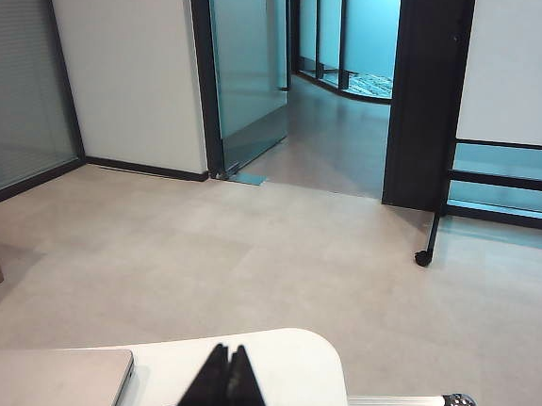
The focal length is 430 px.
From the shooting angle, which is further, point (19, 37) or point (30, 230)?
point (19, 37)

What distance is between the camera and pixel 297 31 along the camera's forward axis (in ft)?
15.347

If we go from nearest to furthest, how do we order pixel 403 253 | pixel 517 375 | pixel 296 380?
pixel 296 380
pixel 517 375
pixel 403 253

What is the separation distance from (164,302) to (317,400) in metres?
1.289

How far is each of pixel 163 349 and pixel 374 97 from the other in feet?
13.626

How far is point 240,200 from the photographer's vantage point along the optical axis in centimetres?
235.7

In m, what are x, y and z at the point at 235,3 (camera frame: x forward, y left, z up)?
(2.425, 0.203, 1.134)

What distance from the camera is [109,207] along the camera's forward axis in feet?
7.608

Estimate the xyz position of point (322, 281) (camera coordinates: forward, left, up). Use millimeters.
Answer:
(1669, -201, -304)

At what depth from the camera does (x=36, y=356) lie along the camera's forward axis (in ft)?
1.335

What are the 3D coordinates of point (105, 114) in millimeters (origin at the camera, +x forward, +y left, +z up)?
(2720, 1051, 562)

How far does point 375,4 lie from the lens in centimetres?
402.8

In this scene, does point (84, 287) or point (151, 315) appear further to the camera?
point (84, 287)

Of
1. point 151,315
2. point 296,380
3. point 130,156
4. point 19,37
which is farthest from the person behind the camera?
point 130,156

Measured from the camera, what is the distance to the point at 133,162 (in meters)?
2.796

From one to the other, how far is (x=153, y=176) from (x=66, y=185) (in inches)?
20.20

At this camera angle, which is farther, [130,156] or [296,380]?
[130,156]

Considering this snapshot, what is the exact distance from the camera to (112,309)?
1.554 m

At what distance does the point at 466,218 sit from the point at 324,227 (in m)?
0.700

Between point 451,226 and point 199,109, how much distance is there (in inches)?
57.98

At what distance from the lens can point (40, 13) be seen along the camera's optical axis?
2.493 metres

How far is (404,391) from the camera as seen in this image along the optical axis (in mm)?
1204

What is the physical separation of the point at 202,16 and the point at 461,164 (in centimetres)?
146.7
